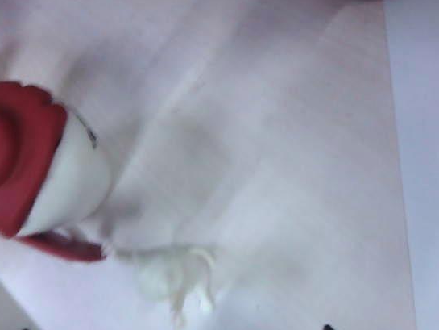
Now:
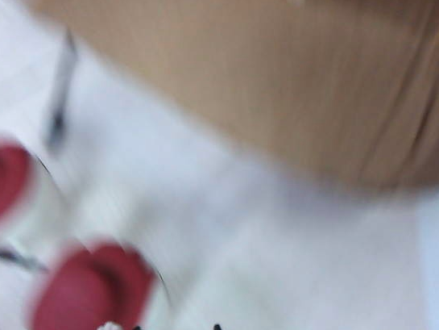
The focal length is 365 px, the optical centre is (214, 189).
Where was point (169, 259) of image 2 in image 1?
[108, 116]
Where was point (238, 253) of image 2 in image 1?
[182, 98]
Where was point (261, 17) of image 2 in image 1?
out of view
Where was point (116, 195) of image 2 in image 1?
[42, 55]
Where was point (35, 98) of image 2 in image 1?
out of view
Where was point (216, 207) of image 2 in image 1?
[153, 50]
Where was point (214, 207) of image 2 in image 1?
[152, 51]
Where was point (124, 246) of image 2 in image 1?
[26, 83]
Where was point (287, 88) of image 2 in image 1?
out of view
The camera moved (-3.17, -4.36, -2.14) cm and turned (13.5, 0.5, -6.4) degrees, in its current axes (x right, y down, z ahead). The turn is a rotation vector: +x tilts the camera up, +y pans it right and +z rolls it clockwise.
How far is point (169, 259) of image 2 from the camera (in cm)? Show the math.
Same point in image 1: (108, 116)
Lens distortion: small
With the camera's turn undone = (108, 116) rotated by (-13.5, -0.5, 6.4) degrees = (111, 191)
Shift in y = 191 - 259 = -68 px
Pixels from centre = 191 - 189 = 2 px
Depth = (focal length * move down - pixels from centre * move ahead) / shift = (365 * (-4.36) - 2 * (-2.14)) / (-68) = (-1591.4 - (-4.28)) / (-68) = -1587.12 / (-68) = 23.3 cm
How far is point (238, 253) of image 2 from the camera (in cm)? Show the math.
Same point in image 1: (182, 98)
Lens distortion: small
With the camera's turn undone = (182, 98) rotated by (-13.5, -0.5, 6.4) degrees = (185, 183)
Shift in y = 183 - 253 = -70 px
Pixels from centre = 183 - 189 = -6 px
Depth = (focal length * move down - pixels from centre * move ahead) / shift = (365 * (-4.36) - (-6) * (-2.14)) / (-70) = (-1591.4 - 12.84) / (-70) = -1604.24 / (-70) = 22.9 cm
